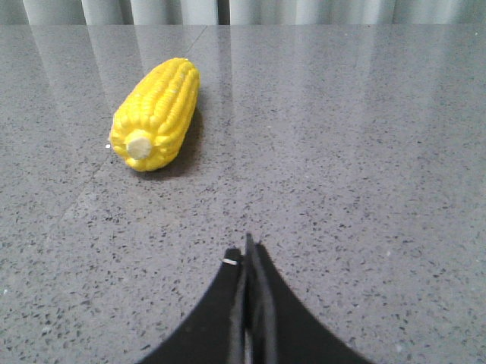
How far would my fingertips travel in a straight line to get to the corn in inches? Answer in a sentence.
The distance from the fingertips to the corn is 5.8 inches.
